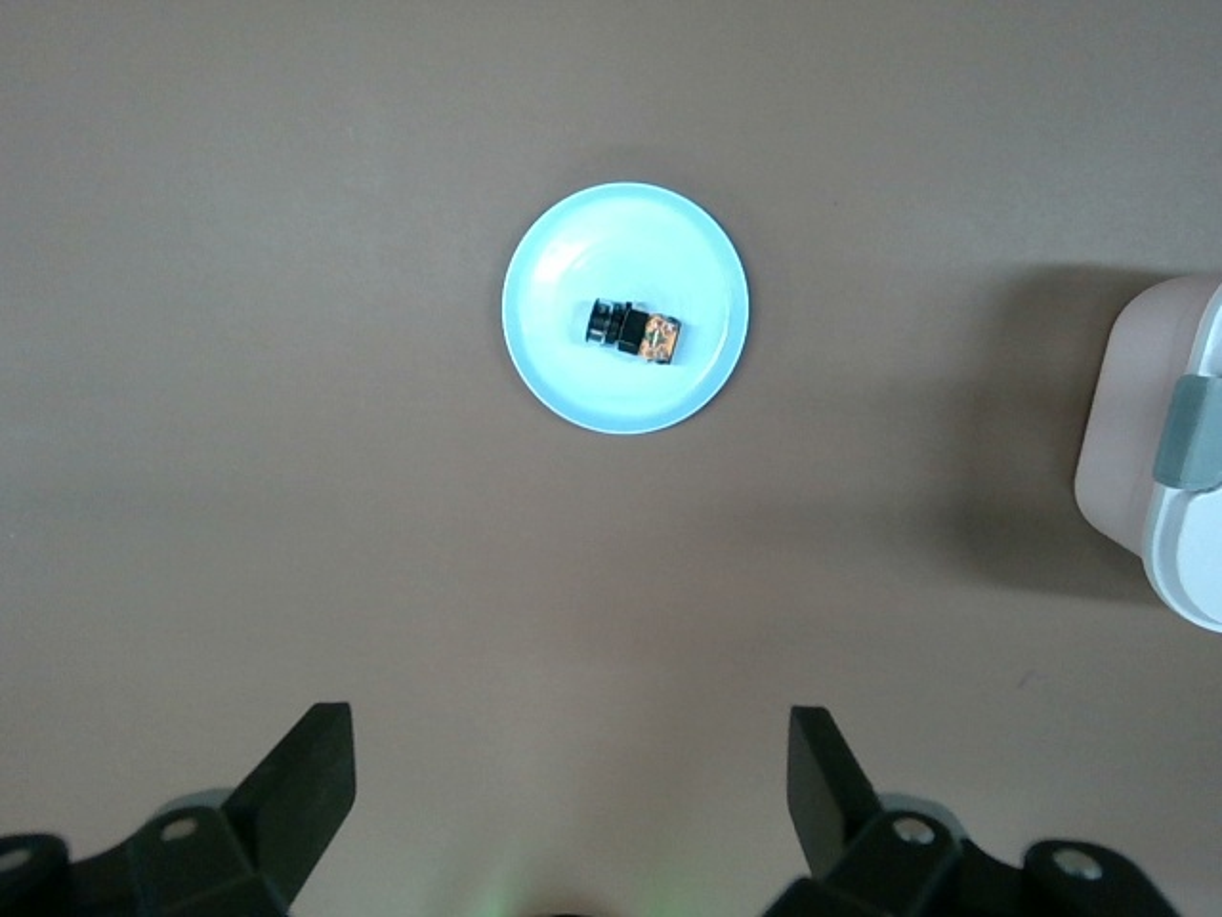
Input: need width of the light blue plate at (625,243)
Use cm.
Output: 18.5 centimetres
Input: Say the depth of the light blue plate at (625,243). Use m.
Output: 0.557 metres
